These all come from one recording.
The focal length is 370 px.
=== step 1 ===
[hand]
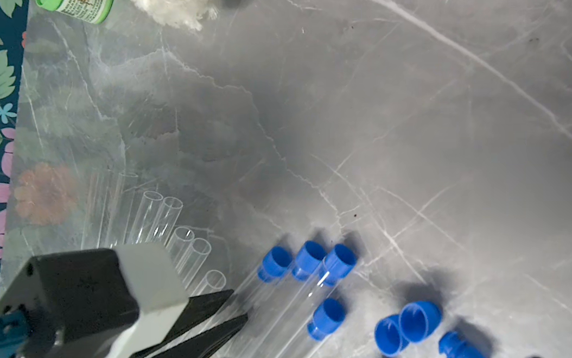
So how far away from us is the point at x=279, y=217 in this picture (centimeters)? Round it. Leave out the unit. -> 25
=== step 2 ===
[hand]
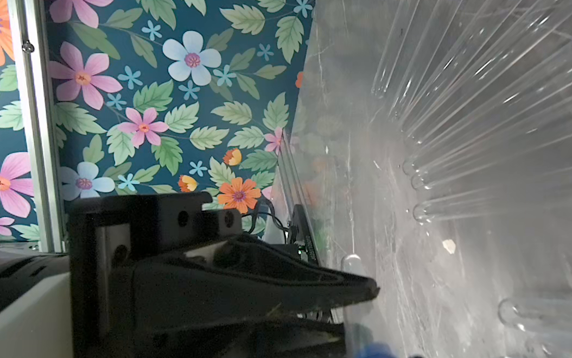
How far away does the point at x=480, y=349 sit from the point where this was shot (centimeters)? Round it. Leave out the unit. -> 19
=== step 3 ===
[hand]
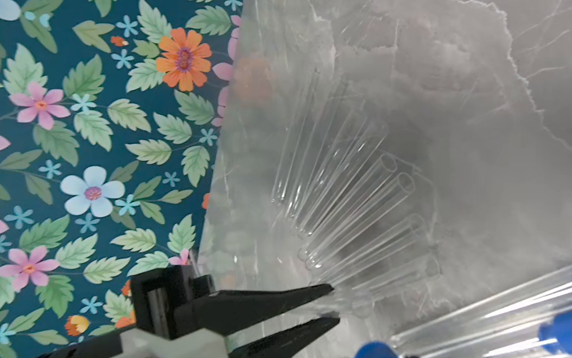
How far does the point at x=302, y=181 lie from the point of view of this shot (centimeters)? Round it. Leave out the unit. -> 39
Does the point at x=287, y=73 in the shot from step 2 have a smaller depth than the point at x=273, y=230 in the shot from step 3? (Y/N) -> N
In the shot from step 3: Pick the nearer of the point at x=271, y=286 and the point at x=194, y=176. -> point at x=271, y=286
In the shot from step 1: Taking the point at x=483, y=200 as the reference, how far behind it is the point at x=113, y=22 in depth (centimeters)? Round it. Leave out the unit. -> 32
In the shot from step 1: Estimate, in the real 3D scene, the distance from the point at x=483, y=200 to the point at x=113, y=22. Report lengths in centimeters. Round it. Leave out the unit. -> 46
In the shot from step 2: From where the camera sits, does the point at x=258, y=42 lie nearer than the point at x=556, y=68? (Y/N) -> N
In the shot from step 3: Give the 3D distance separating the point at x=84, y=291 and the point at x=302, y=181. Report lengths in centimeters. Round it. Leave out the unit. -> 58
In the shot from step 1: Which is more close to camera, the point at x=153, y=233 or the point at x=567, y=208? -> point at x=567, y=208
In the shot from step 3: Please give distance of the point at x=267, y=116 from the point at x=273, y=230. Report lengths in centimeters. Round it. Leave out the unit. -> 15
